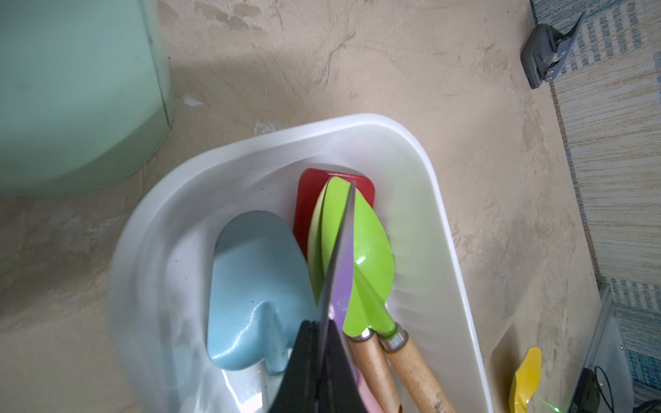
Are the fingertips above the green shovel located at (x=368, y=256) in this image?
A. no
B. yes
A. no

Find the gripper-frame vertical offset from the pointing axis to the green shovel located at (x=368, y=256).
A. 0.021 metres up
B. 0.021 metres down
B. 0.021 metres down

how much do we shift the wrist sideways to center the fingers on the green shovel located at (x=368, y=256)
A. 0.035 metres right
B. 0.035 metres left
A. 0.035 metres right

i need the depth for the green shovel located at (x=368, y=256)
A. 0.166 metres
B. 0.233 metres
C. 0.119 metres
A. 0.166 metres

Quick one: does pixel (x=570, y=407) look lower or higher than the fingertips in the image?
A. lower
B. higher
A. lower

